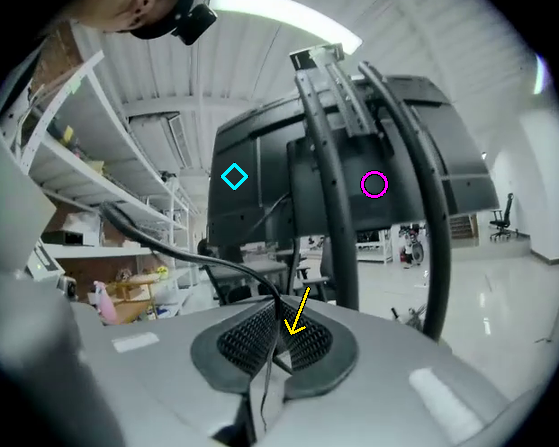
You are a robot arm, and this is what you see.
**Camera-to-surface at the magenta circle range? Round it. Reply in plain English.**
Depth: 30 centimeters.

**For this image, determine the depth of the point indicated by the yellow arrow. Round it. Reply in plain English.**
It's 7 centimeters away.

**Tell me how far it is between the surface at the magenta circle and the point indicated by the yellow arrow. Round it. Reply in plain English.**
I get 37 centimeters.

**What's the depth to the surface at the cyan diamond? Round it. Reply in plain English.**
It's about 52 centimeters away.

